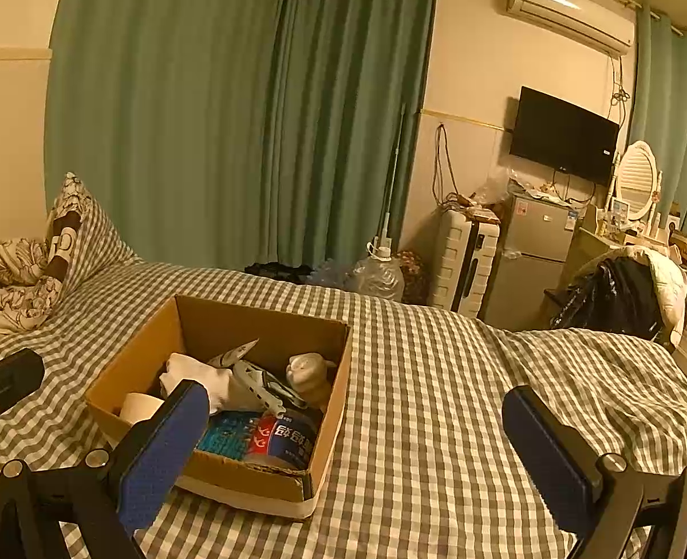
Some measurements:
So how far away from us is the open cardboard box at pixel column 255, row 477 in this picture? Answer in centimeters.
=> Approximately 22.3 cm
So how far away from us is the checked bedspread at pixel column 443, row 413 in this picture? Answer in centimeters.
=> Approximately 40.0 cm
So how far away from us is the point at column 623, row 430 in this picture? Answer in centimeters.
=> Approximately 34.1 cm
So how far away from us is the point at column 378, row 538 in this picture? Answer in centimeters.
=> Approximately 25.6 cm
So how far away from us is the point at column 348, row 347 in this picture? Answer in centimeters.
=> Approximately 35.9 cm
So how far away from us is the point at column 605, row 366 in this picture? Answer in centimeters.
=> Approximately 48.4 cm
